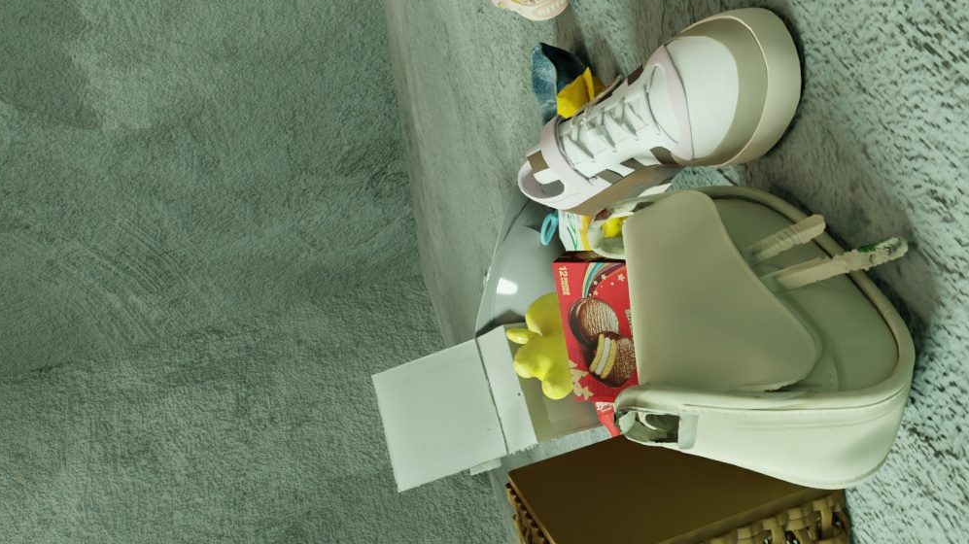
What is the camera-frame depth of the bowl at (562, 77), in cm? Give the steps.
Edge pixels: (546, 43), (546, 122)
Real size across the line of sight ≈ 9.2 cm
Size in pixels = 122 - 43 = 79 px
Focal length ≈ 890 px
Distance = focal length · real size / size in pixels = 890 · 9.2 / 79 = 103.6 cm
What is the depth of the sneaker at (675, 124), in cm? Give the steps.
Edge pixels: (518, 173), (801, 76)
Real size across the line of sight ≈ 23.1 cm
Size in pixels = √((801 - 518)² + (173 - 76)²) = 299 px
Distance = focal length · real size / size in pixels = 890 · 23.1 / 299 = 68.8 cm
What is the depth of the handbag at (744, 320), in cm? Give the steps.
Edge pixels: (632, 341), (914, 343)
Real size across the line of sight ≈ 18.4 cm
Size in pixels = √((914 - 632)² + (343 - 341)²) = 282 px
Distance = focal length · real size / size in pixels = 890 · 18.4 / 282 = 58.1 cm
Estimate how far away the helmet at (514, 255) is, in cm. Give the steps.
Edge pixels: (523, 195), (477, 335)
Real size across the line of sight ≈ 21.0 cm
Size in pixels = √((523 - 477)² + (335 - 195)²) = 147 px
Distance = focal length · real size / size in pixels = 890 · 21.0 / 147 = 127.1 cm
